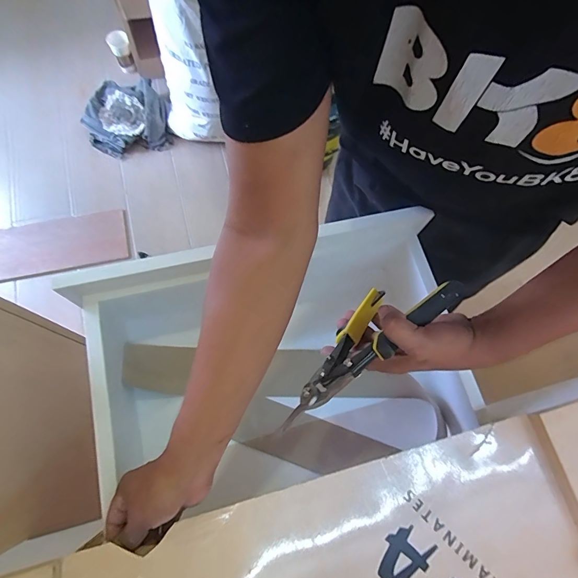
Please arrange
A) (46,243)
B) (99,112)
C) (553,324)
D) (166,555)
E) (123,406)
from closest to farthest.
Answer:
(553,324)
(166,555)
(123,406)
(46,243)
(99,112)

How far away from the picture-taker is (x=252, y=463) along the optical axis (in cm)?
54.9

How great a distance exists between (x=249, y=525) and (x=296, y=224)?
1.084ft

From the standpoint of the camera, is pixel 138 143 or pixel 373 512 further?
pixel 138 143

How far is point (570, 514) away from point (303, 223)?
0.455 metres

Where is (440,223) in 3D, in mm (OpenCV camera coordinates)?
(242, -104, 591)

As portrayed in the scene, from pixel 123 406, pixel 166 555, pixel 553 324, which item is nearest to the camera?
pixel 553 324

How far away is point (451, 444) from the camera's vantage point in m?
0.445

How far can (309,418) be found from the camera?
598 millimetres

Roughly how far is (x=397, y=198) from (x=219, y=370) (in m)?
0.396

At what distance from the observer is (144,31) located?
1.445 meters

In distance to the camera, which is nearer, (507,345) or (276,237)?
(276,237)

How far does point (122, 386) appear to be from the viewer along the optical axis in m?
0.559

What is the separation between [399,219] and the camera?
583mm

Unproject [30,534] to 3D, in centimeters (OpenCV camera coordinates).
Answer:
(-38.4, 36.6, 55.0)

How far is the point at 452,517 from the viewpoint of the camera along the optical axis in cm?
42.1

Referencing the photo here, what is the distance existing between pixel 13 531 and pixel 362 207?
70.9 cm

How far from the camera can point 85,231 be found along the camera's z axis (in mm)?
1320

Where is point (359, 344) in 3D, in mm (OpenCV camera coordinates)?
(86, 67, 451)

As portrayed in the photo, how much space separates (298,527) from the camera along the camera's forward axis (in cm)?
41.0

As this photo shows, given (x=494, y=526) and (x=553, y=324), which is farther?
(x=494, y=526)

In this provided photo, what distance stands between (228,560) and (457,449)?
286 mm

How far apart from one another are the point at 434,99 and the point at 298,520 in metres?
0.425
